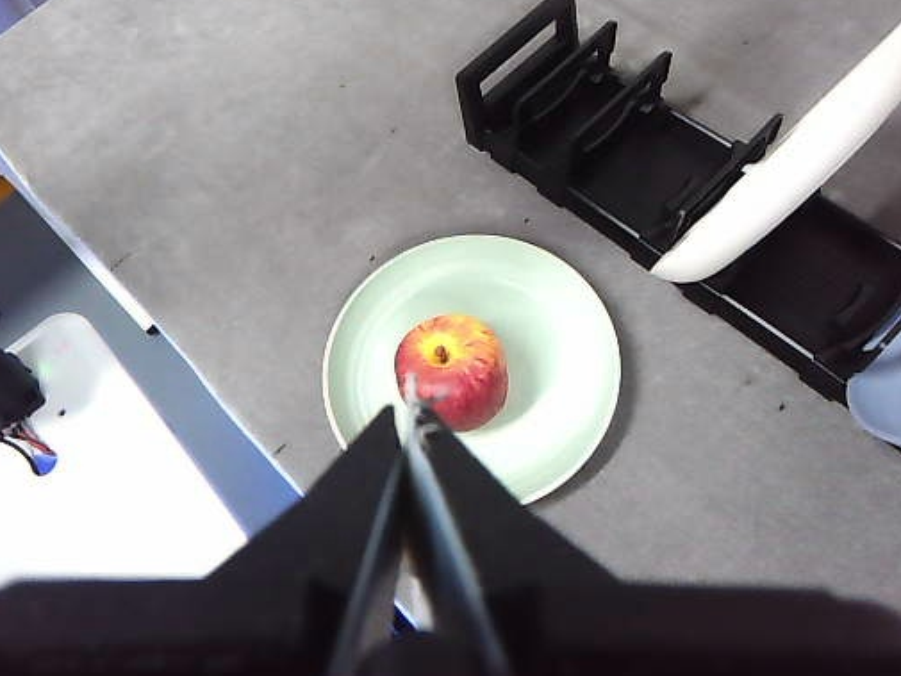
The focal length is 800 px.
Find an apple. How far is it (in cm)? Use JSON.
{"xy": [452, 354], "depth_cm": 50.5}
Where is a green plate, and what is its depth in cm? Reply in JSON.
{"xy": [543, 309], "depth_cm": 57.0}
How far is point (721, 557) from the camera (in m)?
0.479
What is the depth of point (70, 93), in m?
0.768
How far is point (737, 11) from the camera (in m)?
0.678
